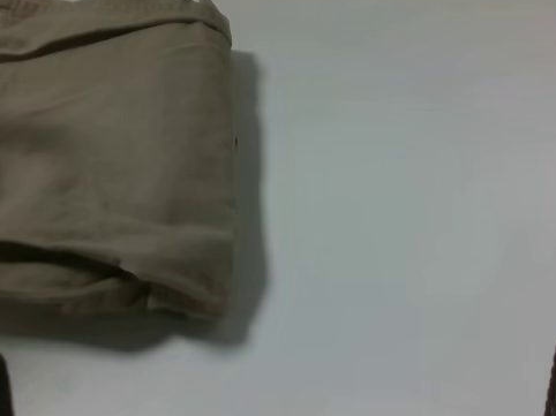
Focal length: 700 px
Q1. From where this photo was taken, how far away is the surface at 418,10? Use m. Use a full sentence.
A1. From the viewpoint of this photo, the surface at 418,10 is 0.639 m away.

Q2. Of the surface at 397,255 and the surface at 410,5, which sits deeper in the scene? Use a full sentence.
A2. Of the surface at 397,255 and the surface at 410,5, the more distant from the viewpoint is the surface at 410,5.

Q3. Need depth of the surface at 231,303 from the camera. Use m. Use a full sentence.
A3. The estimated depth of the surface at 231,303 from the camera is 0.438 m.

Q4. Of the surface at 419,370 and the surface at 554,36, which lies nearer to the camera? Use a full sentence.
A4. Comparing the surface at 419,370 with the surface at 554,36, the nearer to the camera is the surface at 419,370.

